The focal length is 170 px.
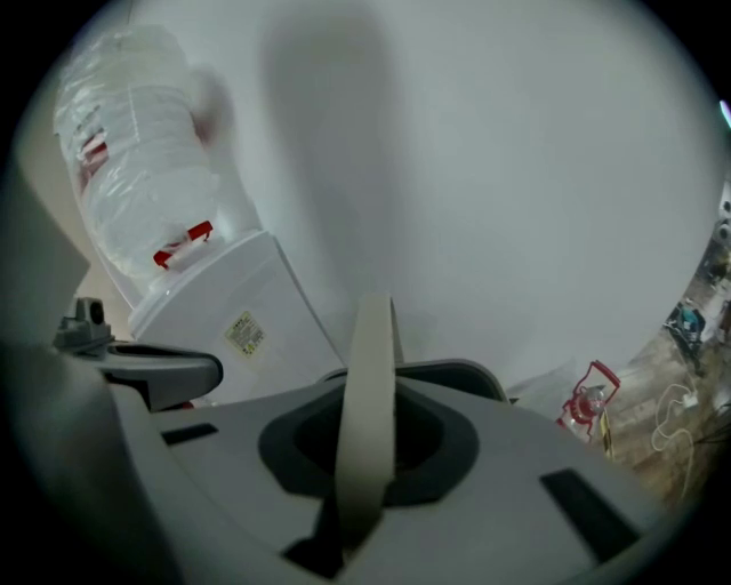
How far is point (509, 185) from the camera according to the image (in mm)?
170

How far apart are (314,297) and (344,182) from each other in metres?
0.270

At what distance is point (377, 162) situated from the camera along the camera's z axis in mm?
204

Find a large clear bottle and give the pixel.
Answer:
[143, 171]

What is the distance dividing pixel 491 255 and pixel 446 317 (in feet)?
0.513

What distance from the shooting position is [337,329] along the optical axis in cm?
47.4

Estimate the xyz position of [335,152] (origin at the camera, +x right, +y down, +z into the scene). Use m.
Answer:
(-0.047, -0.199, 0.206)

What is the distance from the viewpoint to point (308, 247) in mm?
321

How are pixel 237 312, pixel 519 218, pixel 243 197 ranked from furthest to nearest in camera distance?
pixel 243 197 > pixel 237 312 > pixel 519 218

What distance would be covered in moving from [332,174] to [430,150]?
0.141m

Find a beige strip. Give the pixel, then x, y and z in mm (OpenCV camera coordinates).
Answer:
(368, 377), at (0, 44, 83)

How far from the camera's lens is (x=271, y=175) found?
0.805ft

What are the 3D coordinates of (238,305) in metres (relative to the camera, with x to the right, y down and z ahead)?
(-0.215, 0.024, 0.246)

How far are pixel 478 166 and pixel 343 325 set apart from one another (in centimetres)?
43.0

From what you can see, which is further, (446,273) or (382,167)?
(446,273)

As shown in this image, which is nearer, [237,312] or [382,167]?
[382,167]

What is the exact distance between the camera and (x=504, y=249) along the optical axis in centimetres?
22.4

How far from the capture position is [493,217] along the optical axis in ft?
0.665

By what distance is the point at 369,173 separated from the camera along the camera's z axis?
0.706ft
